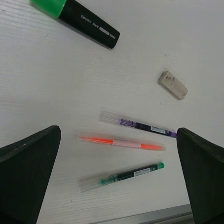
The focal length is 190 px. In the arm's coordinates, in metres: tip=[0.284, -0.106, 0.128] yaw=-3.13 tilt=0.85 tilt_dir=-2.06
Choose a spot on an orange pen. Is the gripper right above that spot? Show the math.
Orange pen: at (121, 143)
Going straight down, the gripper lands at: (77, 109)
Offset right in the picture ≈ 0.061 m
Offset up in the picture ≈ -0.055 m
Picture right, in the arm's axes = (cos(yaw), sin(yaw)) = (cos(-3.13), sin(-3.13)) = (-1.000, -0.012)
Picture up, in the arm's axes = (-sin(yaw), cos(yaw)) = (0.012, -1.000)
Move = offset right × picture right + offset up × picture up = 0.061 × (-1.000, -0.012) + (-0.055) × (0.012, -1.000) = (-0.062, 0.054) m
Target = tip + move = (0.284, -0.106) + (-0.062, 0.054) = (0.222, -0.052) m
Length of the move = √((-0.062)² + 0.054²) = 0.082 m
Lined up (within 0.02 m)? 0.082 ≥ 0.02, so no
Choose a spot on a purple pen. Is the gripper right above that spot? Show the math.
Purple pen: at (138, 124)
Going straight down, the gripper lands at: (77, 109)
Offset right in the picture ≈ 0.088 m
Offset up in the picture ≈ -0.029 m
Picture right, in the arm's axes = (cos(yaw), sin(yaw)) = (cos(-3.13), sin(-3.13)) = (-1.000, -0.012)
Picture up, in the arm's axes = (-sin(yaw), cos(yaw)) = (0.012, -1.000)
Move = offset right × picture right + offset up × picture up = 0.088 × (-1.000, -0.012) + (-0.029) × (0.012, -1.000) = (-0.088, 0.028) m
Target = tip + move = (0.284, -0.106) + (-0.088, 0.028) = (0.196, -0.078) m
Length of the move = √((-0.088)² + 0.028²) = 0.092 m
Lined up (within 0.02 m)? 0.092 ≥ 0.02, so no
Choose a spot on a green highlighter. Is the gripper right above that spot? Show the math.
Green highlighter: at (74, 17)
Going straight down, the gripper lands at: (77, 109)
Offset right in the picture ≈ -0.006 m
Offset up in the picture ≈ 0.106 m
Picture right, in the arm's axes = (cos(yaw), sin(yaw)) = (cos(-3.13), sin(-3.13)) = (-1.000, -0.012)
Picture up, in the arm's axes = (-sin(yaw), cos(yaw)) = (0.012, -1.000)
Move = offset right × picture right + offset up × picture up = -0.006 × (-1.000, -0.012) + 0.106 × (0.012, -1.000) = (0.007, -0.106) m
Target = tip + move = (0.284, -0.106) + (0.007, -0.106) = (0.291, -0.212) m
Length of the move = √(0.007² + (-0.106)²) = 0.106 m
Lined up (within 0.02 m)? 0.106 ≥ 0.02, so no
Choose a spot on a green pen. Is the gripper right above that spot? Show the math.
Green pen: at (126, 174)
Going straight down, the gripper lands at: (77, 109)
Offset right in the picture ≈ 0.070 m
Offset up in the picture ≈ -0.106 m
Picture right, in the arm's axes = (cos(yaw), sin(yaw)) = (cos(-3.13), sin(-3.13)) = (-1.000, -0.012)
Picture up, in the arm's axes = (-sin(yaw), cos(yaw)) = (0.012, -1.000)
Move = offset right × picture right + offset up × picture up = 0.070 × (-1.000, -0.012) + (-0.106) × (0.012, -1.000) = (-0.071, 0.105) m
Target = tip + move = (0.284, -0.106) + (-0.071, 0.105) = (0.213, -0.001) m
Length of the move = √((-0.071)² + 0.105²) = 0.127 m
Lined up (within 0.02 m)? 0.127 ≥ 0.02, so no
